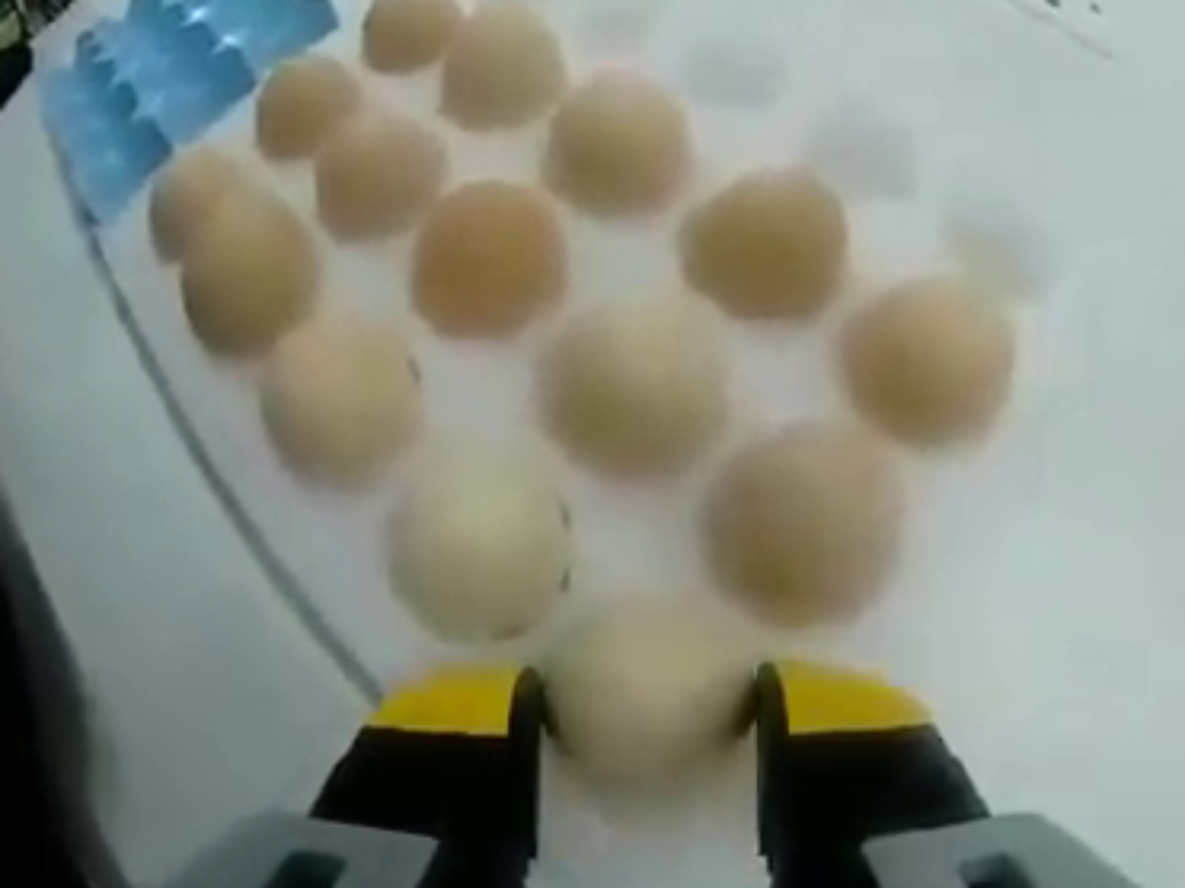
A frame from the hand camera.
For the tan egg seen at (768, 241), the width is 4.3 centimetres.
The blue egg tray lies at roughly 24.0 centimetres from the camera.
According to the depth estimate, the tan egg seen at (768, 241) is 16.3 centimetres from the camera.
